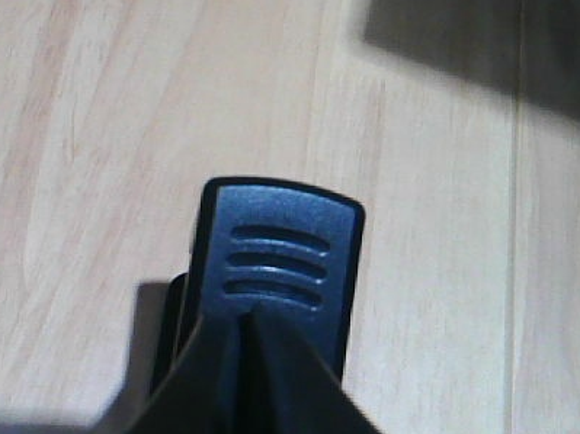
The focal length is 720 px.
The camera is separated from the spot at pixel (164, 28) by 24.7 cm.
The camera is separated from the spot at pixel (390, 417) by 21.1 cm.
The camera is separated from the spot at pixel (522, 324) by 23.2 cm.
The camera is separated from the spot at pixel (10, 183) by 21.6 cm.
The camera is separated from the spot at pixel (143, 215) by 21.9 cm.
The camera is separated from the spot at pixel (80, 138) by 22.5 cm.
